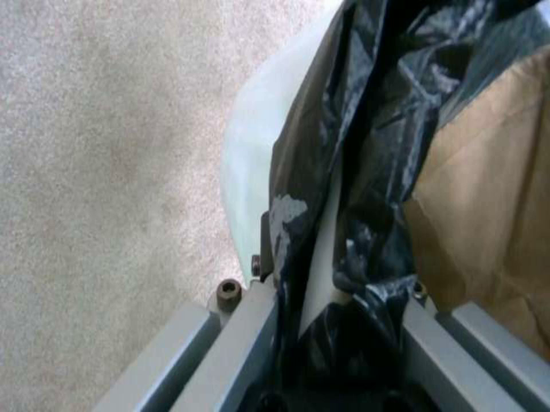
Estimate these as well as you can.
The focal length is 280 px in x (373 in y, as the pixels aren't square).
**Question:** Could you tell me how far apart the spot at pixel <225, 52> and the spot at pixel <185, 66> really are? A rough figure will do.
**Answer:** 8 cm.

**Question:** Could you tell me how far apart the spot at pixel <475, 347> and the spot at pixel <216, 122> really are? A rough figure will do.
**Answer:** 45 cm.

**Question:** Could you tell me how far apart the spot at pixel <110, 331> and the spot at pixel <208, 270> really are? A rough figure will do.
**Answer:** 16 cm.

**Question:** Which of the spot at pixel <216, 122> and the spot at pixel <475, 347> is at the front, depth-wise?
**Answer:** The spot at pixel <475, 347>.

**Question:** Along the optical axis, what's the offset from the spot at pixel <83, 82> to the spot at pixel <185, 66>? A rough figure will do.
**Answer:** 10 cm.

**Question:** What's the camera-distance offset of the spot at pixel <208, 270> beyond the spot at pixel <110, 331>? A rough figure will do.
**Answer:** 12 cm.

